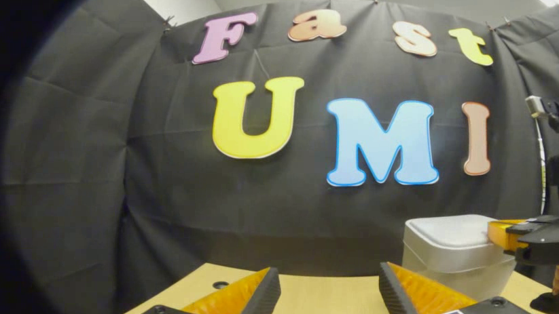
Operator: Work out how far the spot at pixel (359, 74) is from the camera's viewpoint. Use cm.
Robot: 71 centimeters
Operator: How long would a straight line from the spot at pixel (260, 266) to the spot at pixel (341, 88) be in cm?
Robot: 81 centimeters
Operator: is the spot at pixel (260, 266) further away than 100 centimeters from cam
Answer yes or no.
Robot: No
